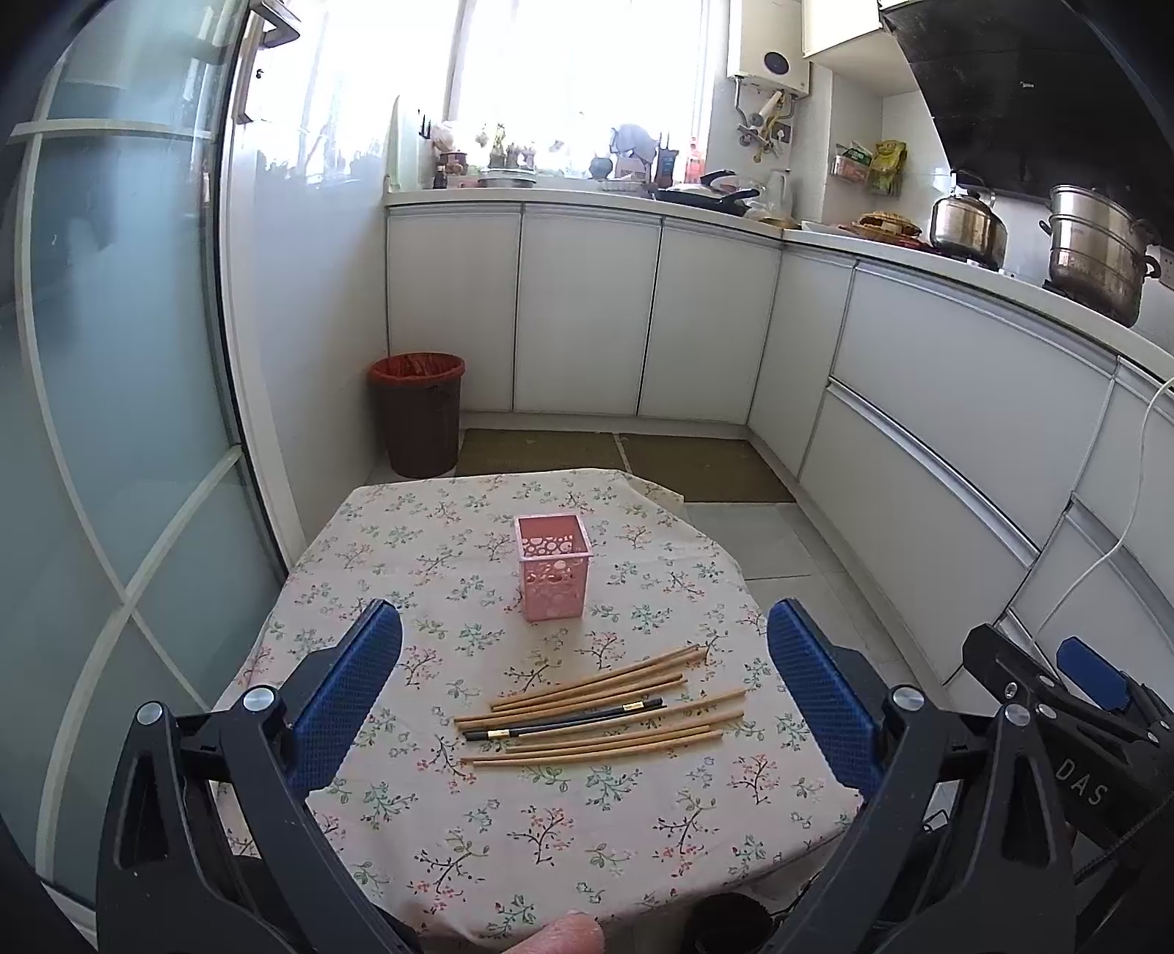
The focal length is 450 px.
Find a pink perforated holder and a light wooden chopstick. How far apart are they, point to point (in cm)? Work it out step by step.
Pink perforated holder: at (552, 541), depth: about 53.2 cm
Light wooden chopstick: at (670, 743), depth: about 37.5 cm
Gap across the image: about 21.6 cm
Depth gap = 53.2 - 37.5 = 15.7 cm
Distance = sqrt(gap across the image^2 + depth gap^2) = sqrt(21.6^2 + 15.7^2) = 26.7 cm
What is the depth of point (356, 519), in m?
0.627
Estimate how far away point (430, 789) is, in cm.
31.3
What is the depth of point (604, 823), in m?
0.305
